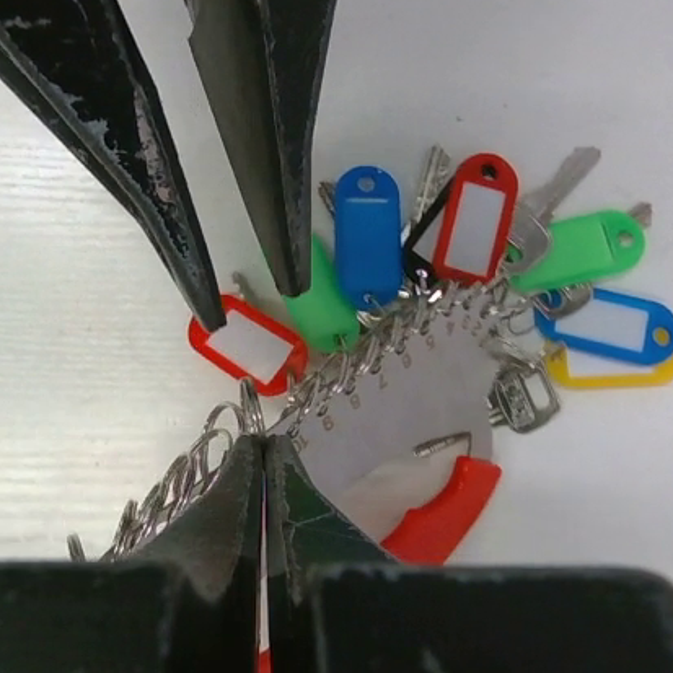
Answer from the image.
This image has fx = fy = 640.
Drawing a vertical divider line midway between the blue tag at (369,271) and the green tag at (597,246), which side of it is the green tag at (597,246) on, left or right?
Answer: Right
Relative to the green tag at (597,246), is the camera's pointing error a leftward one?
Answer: Yes
